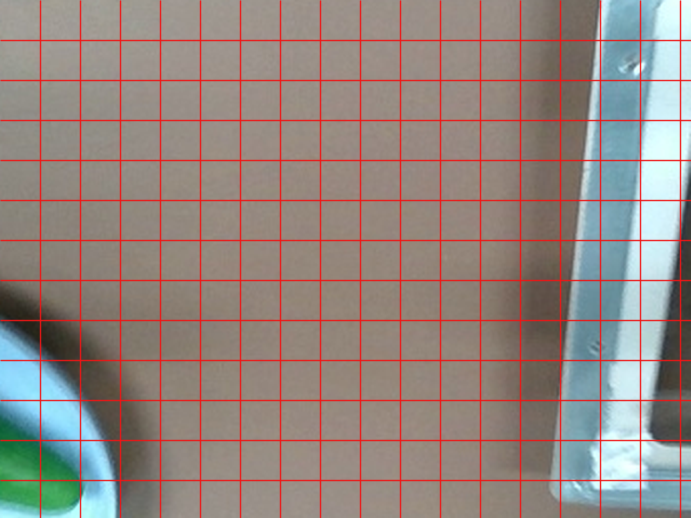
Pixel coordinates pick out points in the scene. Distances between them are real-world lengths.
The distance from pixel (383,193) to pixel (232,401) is 13.6 cm.
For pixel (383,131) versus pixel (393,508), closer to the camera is pixel (383,131).
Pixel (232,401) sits 40.5 cm from the camera.
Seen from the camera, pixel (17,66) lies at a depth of 35.4 cm.
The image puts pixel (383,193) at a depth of 35.7 cm.
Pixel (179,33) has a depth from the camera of 34.2 cm.
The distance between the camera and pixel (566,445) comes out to 34.9 cm.
